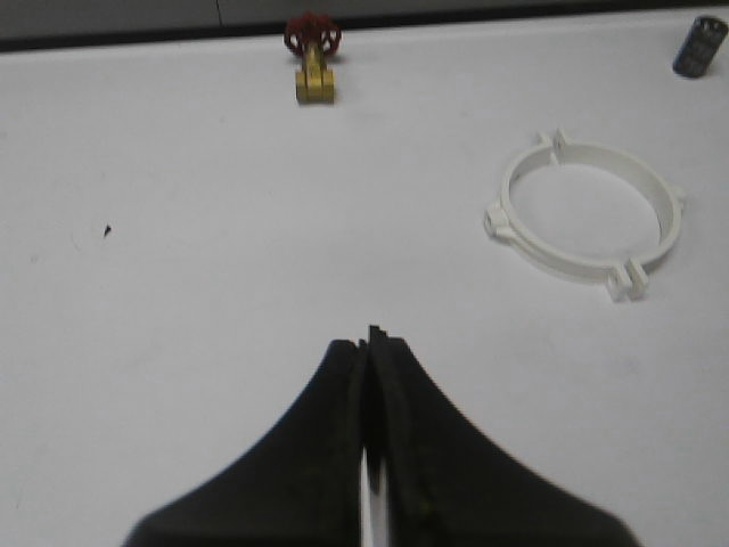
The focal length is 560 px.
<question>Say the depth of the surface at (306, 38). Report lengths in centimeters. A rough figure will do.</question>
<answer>52 cm</answer>
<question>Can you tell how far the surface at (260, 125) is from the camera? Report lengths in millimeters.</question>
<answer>492 mm</answer>
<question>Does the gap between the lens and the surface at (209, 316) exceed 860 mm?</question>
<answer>no</answer>
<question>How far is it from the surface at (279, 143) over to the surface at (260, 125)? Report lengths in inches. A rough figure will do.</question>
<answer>1 in</answer>
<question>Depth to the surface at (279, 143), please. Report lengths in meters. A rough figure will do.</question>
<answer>0.48 m</answer>
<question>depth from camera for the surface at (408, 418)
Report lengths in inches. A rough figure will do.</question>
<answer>3 in</answer>
